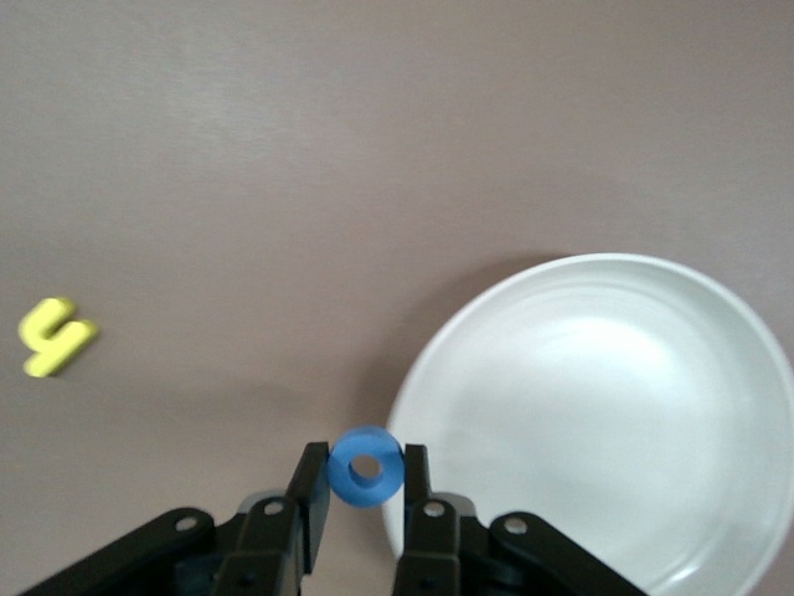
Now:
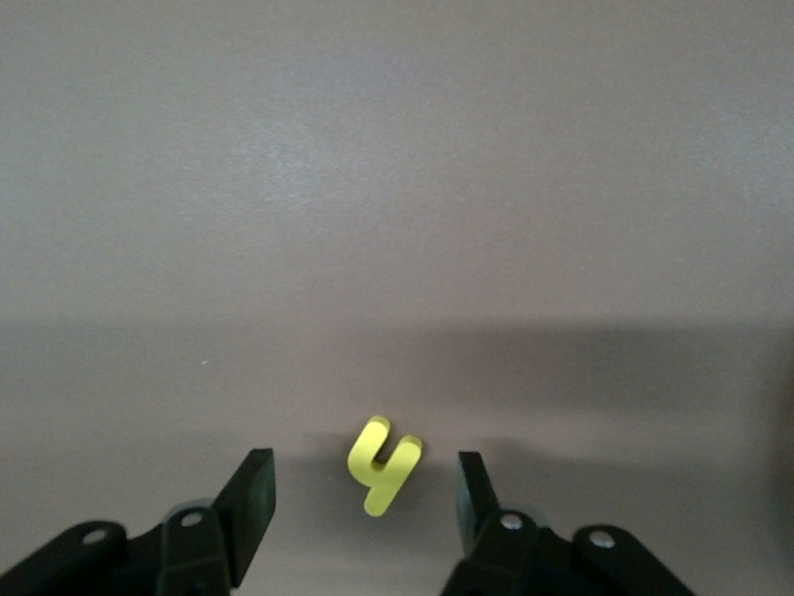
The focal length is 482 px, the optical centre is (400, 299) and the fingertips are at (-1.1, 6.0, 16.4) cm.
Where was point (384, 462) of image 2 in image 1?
[59, 336]
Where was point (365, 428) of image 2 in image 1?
[43, 303]
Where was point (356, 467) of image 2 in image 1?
[27, 332]
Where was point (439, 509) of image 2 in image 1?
[97, 386]
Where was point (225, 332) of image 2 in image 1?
out of view
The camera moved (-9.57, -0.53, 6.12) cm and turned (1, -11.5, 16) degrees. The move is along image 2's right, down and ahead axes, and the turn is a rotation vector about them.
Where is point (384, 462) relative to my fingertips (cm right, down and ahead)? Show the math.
Match in image 1: (59, 336)
Lens distortion: small
Corrected for the turn = (59, 336) rotated by (-1, 11.5, -16) degrees = (207, 411)
Disparity in x = 207 - 384 = -177 px
Pixels from centre = 207 - 400 = -193 px
Depth = (focal length * move right - pixels from centre * move ahead) / disparity = (482 * (-9.57) - (-193) * 6.12) / (-177) = (-4612.74 - (-1181.16)) / (-177) = -3431.58 / (-177) = 19.4 cm
Right of the camera = (x - centre x) * depth / focal length = (384 - 400) * 19.4 / 482 = -0.6 cm
Down from the camera = (y - centre y) * depth / focal length = (462 - 299) * 19.4 / 482 = 6.6 cm
From the fingertips = (right, down, depth) - fingertips = (-0.6, 6.6, 19.4) - (-1.1, 6.0, 16.4) = (0.5, 0.6, 3.0) cm
Between the fingers? no
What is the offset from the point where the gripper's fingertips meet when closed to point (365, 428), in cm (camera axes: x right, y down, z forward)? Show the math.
Match in image 1: (43, 303)
Lens distortion: small
Corrected for the turn = (43, 303) rotated by (-1, 11.5, -16) degrees = (187, 385)
Disparity in x = 187 - 365 = -178 px
Pixels from centre = 187 - 400 = -213 px
Depth = (focal length * move right - pixels from centre * move ahead) / disparity = (482 * (-9.57) - (-213) * 6.12) / (-178) = (-4612.74 - (-1303.56)) / (-178) = -3309.18 / (-178) = 18.6 cm
Right of the camera = (x - centre x) * depth / focal length = (365 - 400) * 18.6 / 482 = -1.4 cm
Down from the camera = (y - centre y) * depth / focal length = (428 - 299) * 18.6 / 482 = 5.0 cm
From the fingertips = (right, down, depth) - fingertips = (-1.4, 5.0, 18.6) - (-1.1, 6.0, 16.4) = (-0.3, -1.0, 2.2) cm
Between the fingers? no
